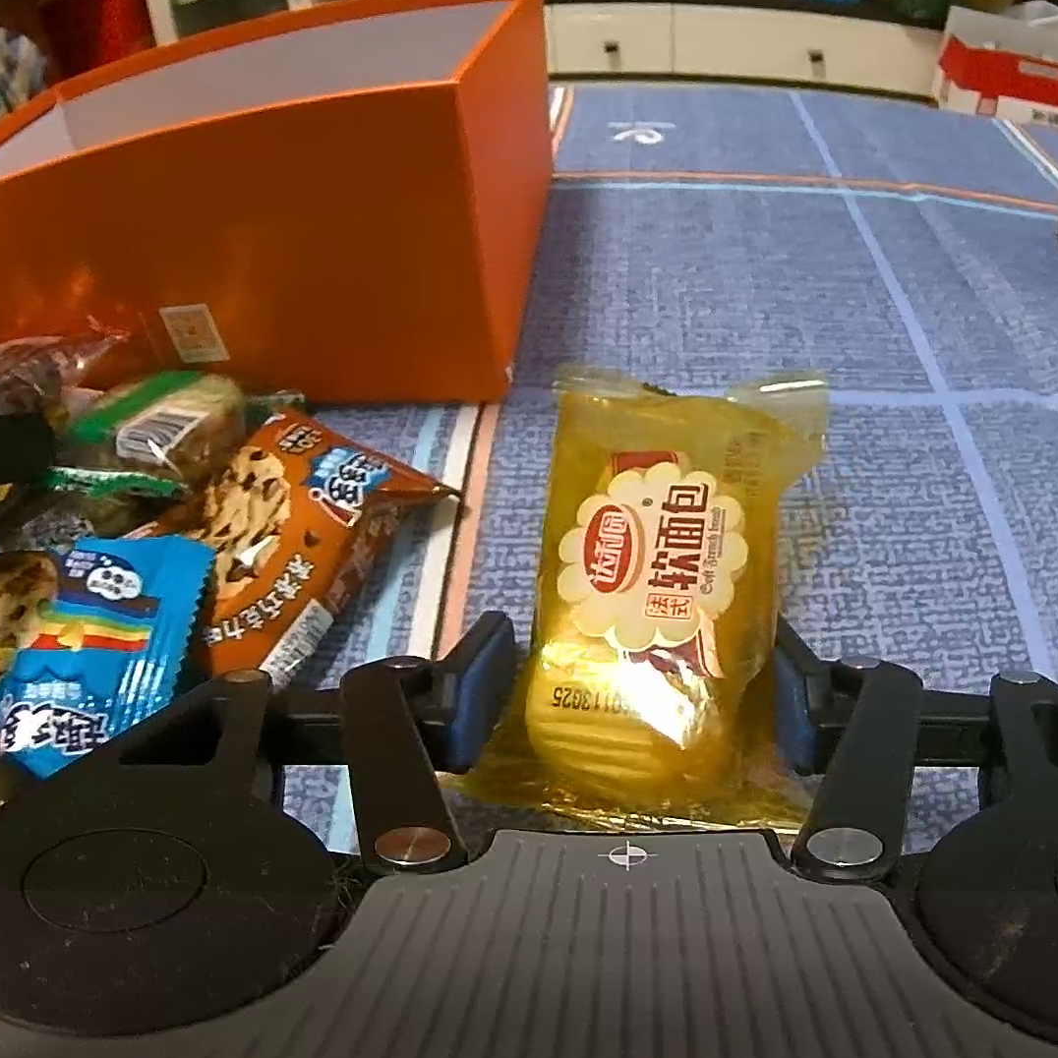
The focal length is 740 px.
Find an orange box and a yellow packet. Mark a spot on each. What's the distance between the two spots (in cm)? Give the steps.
Orange box: pixel (307, 202), depth ≈ 17.1 cm
Yellow packet: pixel (657, 606), depth ≈ 11.8 cm
Gap across the image ≈ 12.8 cm
Depth gap = 17.1 − 11.8 = 5.3 cm
Total distance = √(gap across the image² + depth gap²) = √(12.8² + 5.3²) = 13.9 cm
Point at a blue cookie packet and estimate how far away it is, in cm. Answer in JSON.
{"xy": [44, 654], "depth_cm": 11.3}
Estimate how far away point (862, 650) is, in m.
0.17
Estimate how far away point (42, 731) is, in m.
0.10
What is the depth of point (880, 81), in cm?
128.3
